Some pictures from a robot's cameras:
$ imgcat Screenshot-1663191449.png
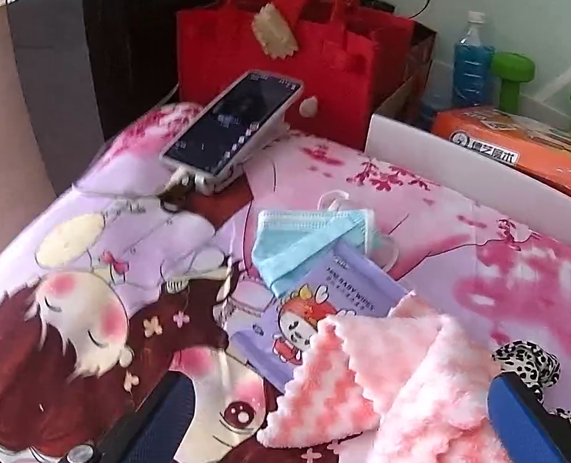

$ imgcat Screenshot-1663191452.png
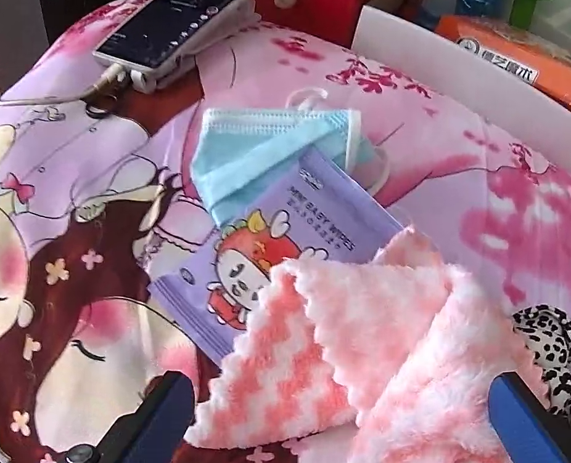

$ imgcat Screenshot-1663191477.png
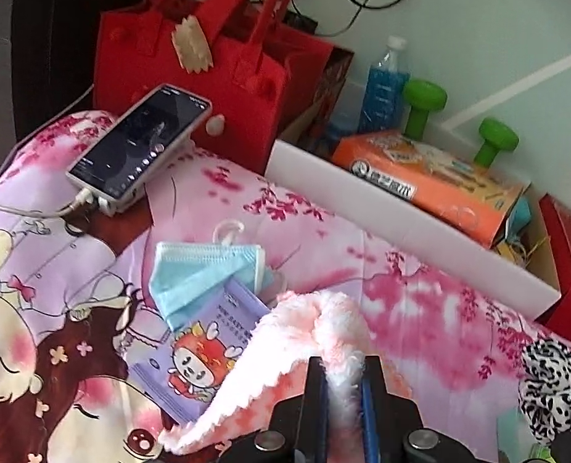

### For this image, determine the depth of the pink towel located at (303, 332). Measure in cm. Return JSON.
{"estimate_cm": 13.0}

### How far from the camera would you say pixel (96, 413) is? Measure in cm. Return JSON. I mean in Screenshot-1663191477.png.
{"estimate_cm": 21.2}

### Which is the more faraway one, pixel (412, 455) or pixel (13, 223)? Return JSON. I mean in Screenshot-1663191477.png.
{"estimate": "pixel (13, 223)"}

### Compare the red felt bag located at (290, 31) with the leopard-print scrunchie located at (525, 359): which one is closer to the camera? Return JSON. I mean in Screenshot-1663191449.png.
{"estimate": "leopard-print scrunchie"}

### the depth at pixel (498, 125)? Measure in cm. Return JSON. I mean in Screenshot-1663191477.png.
{"estimate_cm": 55.9}

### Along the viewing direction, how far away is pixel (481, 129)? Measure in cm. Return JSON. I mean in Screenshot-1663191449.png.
{"estimate_cm": 41.1}

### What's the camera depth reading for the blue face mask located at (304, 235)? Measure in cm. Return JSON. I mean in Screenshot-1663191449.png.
{"estimate_cm": 27.9}

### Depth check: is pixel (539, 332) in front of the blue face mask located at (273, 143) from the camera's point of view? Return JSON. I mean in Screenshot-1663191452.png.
{"estimate": true}

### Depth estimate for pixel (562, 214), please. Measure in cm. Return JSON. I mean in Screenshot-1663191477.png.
{"estimate_cm": 55.9}

